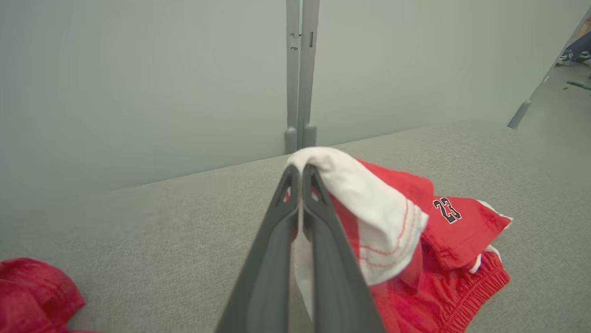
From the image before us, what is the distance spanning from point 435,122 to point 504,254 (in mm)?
734

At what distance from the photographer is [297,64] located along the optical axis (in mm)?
587

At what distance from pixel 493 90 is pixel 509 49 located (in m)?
0.163

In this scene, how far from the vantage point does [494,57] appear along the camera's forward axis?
781 millimetres

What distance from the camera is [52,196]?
590 mm

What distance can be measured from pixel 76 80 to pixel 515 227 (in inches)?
32.00

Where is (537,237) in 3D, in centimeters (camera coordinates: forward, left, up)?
(31.1, -33.4, -9.9)

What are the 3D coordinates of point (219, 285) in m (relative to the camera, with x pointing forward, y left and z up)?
(0.251, 0.082, -0.128)

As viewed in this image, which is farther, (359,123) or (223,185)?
(359,123)

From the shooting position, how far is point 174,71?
19.75 inches

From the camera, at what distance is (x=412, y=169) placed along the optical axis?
0.403 meters

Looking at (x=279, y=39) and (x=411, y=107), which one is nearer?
(x=279, y=39)

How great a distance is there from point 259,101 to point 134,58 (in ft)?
0.941

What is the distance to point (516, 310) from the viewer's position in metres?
0.244

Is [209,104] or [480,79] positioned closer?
[209,104]

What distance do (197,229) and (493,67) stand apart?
1080mm

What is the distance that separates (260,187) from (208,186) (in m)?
0.083

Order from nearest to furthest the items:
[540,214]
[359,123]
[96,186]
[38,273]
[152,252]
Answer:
[38,273]
[152,252]
[540,214]
[96,186]
[359,123]

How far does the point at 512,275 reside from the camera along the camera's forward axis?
0.890 ft

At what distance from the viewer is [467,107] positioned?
90.9cm

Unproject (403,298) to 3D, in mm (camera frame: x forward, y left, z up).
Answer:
(234, -108, -132)

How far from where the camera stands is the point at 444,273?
0.252 metres

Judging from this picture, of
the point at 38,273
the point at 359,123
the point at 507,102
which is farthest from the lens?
the point at 507,102
